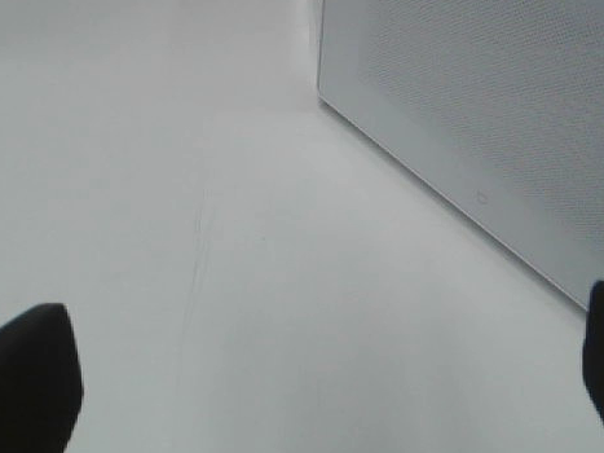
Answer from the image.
Input: Estimate depth: the point at (x=118, y=170). I need it in inches.
Output: 19.9
Input: Tell me the distance from the viewpoint to the point at (x=217, y=364). I need it in inches.
Output: 15.9
Input: Give the depth of the point at (x=126, y=228) relative to the camera. I need it in inches.
Output: 18.4
Input: Can you tell if the point at (x=413, y=250) is closer to the camera than the point at (x=136, y=375)? Reply YES or NO.
Output: NO
Input: Could you estimate how far the point at (x=171, y=1) is from the camera? I need it in inches.
Output: 25.8
Input: Estimate, in the real 3D scene, the distance from the point at (x=118, y=170) to the point at (x=171, y=1). I need it in inches.
Output: 9.5
Input: Work out how far the point at (x=217, y=364) is from the point at (x=472, y=86). I need it in inches.
Output: 9.3
